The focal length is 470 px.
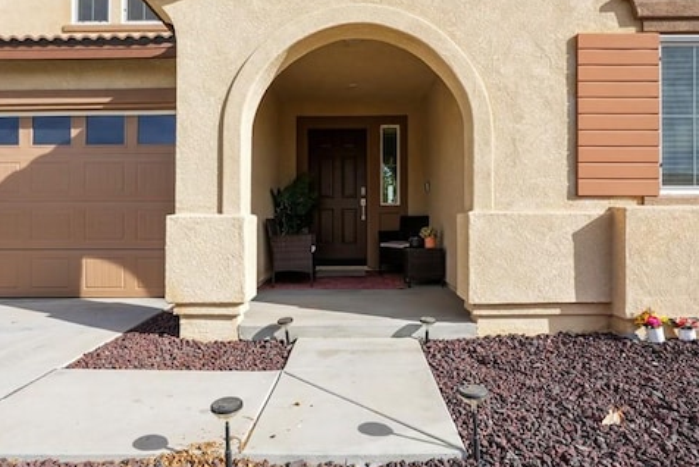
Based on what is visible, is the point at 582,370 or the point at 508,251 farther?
the point at 508,251

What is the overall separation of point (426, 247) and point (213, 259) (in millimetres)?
3546

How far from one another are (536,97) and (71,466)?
4586 mm

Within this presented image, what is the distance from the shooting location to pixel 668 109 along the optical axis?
4590 mm

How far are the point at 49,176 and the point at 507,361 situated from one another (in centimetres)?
652

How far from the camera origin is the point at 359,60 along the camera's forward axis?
247 inches

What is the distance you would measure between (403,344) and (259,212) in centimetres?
324

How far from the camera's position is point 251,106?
468cm

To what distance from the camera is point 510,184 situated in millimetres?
4576

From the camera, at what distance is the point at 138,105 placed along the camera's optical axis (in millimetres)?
6591

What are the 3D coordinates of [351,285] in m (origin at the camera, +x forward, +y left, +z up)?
(6.98, -0.03, -0.75)

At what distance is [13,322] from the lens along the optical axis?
5546mm

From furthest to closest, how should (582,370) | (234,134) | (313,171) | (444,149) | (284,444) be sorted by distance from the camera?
(313,171)
(444,149)
(234,134)
(582,370)
(284,444)

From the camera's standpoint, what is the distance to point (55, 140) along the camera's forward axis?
6.75m

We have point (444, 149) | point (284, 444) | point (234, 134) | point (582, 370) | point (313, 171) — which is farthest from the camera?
point (313, 171)

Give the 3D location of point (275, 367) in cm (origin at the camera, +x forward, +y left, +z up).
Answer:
(400, 61, -110)

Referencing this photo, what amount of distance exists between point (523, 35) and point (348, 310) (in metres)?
3.33

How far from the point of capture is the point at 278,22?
4531 mm

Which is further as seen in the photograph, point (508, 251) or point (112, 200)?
point (112, 200)

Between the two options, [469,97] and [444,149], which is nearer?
[469,97]

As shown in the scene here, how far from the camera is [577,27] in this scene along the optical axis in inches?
177

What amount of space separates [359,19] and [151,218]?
4.14m

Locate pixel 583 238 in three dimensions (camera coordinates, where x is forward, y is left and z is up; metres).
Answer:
(4.54, -2.24, -0.04)
